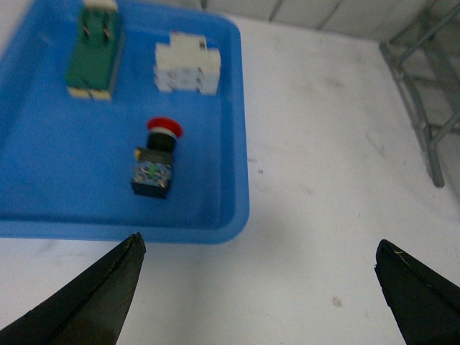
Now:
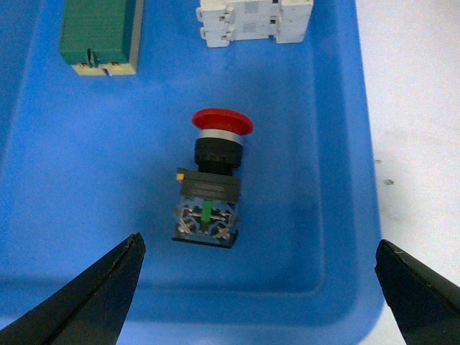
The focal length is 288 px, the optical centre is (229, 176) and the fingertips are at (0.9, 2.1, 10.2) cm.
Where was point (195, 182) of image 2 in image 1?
[146, 154]
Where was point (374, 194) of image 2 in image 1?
[246, 169]
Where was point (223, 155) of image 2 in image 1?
[164, 141]
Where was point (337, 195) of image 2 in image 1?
[228, 172]
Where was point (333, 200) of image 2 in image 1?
[226, 175]
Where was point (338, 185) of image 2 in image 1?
[229, 167]
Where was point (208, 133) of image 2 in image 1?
[156, 129]
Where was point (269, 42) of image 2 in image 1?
[196, 92]
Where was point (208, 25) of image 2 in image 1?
[160, 76]
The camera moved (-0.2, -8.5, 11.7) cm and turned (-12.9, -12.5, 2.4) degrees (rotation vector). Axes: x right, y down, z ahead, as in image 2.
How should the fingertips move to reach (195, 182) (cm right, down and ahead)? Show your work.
Same point in image 1: (146, 154)
Lens distortion: small
Without the rotation = (146, 154) rotated by (12.9, 12.5, -2.4) degrees = (207, 91)
Parallax in y = 91 - 182 = -91 px
Pixels from centre = 91 - 176 = -85 px
Depth = (focal length * move down - pixels from centre * move ahead) / parallax = (288 * (-8.5) - (-85) * 11.7) / (-91) = (-2448 - (-994.5)) / (-91) = -1453.5 / (-91) = 16.0 cm
Right of the camera = (x - centre x) * depth / focal length = (195 - 229) * 16.0 / 288 = -1.9 cm
Down from the camera = (y - centre y) * depth / focal length = (182 - 176) * 16.0 / 288 = 0.3 cm
Offset = (right, down, depth) - fingertips = (-1.9, 0.3, 16.0) - (0.9, 2.1, 10.2) = (-2.8, -1.8, 5.8) cm
Is that point where the fingertips would close? no
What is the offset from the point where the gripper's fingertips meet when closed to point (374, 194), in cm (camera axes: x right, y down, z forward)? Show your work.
Same point in image 1: (246, 169)
Lens distortion: small
Without the rotation = (246, 169) rotated by (12.9, 12.5, -2.4) degrees = (311, 99)
Parallax in y = 99 - 194 = -95 px
Pixels from centre = 99 - 176 = -77 px
Depth = (focal length * move down - pixels from centre * move ahead) / parallax = (288 * (-8.5) - (-77) * 11.7) / (-95) = (-2448 - (-900.9)) / (-95) = -1547.1 / (-95) = 16.3 cm
Right of the camera = (x - centre x) * depth / focal length = (374 - 229) * 16.3 / 288 = 8.2 cm
Down from the camera = (y - centre y) * depth / focal length = (194 - 176) * 16.3 / 288 = 1.0 cm
Offset = (right, down, depth) - fingertips = (8.2, 1.0, 16.3) - (0.9, 2.1, 10.2) = (7.3, -1.1, 6.1) cm
Is that point where the fingertips would close? no
